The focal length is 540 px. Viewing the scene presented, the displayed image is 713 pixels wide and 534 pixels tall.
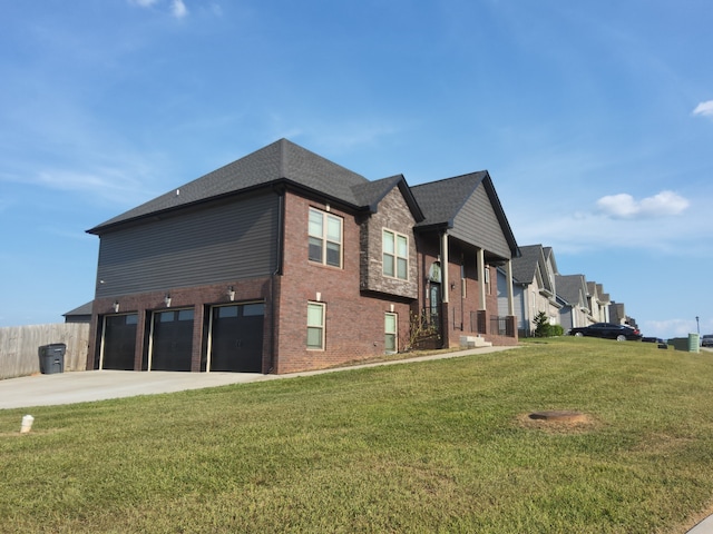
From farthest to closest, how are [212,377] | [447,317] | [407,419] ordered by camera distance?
[447,317], [212,377], [407,419]

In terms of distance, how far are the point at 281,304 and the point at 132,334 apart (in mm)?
8818

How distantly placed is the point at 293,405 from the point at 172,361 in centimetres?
1238

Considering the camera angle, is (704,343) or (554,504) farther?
(704,343)

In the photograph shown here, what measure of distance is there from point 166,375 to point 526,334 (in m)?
29.6

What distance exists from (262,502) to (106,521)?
48.9 inches

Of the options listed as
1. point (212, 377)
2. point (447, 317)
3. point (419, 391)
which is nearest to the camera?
point (419, 391)

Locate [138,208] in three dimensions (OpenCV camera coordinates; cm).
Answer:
(-981, -263, 2438)

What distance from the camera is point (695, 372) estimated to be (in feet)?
48.5

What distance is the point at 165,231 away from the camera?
21.6m

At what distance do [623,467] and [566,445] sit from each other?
0.93m

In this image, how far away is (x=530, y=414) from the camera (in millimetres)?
8055

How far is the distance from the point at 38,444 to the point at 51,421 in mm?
2294

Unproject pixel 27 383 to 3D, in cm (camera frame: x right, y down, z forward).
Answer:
(-1094, 387, 1798)

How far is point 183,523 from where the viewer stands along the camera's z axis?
4250mm

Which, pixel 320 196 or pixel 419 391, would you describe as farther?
pixel 320 196

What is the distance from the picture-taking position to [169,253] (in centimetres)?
2116

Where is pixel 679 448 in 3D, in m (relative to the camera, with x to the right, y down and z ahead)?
(3.77, 2.13, 6.32)

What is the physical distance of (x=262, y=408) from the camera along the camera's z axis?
9.33 metres

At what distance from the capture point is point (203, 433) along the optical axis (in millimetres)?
7410

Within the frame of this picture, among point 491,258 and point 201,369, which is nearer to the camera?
point 201,369

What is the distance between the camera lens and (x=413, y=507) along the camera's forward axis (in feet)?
14.7

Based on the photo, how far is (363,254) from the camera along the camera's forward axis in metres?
20.5
